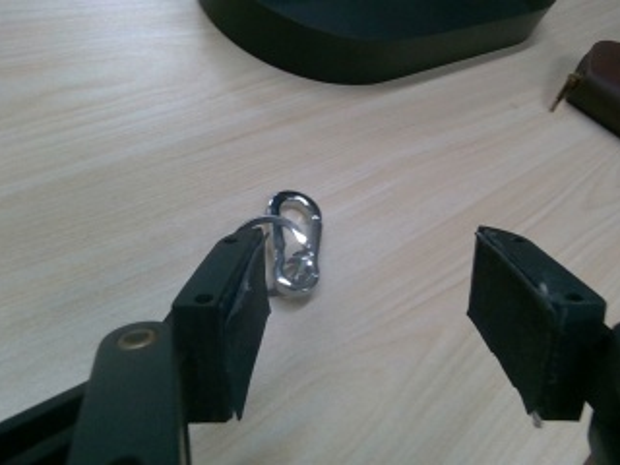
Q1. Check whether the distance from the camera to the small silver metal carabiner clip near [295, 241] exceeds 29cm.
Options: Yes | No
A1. No

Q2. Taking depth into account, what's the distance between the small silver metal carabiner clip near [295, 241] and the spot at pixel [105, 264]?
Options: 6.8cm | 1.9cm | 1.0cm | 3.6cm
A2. 6.8cm

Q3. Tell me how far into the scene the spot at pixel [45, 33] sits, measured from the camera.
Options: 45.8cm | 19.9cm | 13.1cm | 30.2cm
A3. 19.9cm

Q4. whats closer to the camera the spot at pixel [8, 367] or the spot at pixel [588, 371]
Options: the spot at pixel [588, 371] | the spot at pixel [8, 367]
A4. the spot at pixel [588, 371]

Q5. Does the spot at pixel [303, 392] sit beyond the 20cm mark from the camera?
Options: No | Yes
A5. No

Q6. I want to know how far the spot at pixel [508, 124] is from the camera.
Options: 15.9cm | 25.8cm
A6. 25.8cm

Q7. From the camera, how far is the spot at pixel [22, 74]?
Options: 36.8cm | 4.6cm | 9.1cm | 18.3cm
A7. 18.3cm

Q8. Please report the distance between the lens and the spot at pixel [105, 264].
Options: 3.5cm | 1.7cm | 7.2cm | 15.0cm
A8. 15.0cm

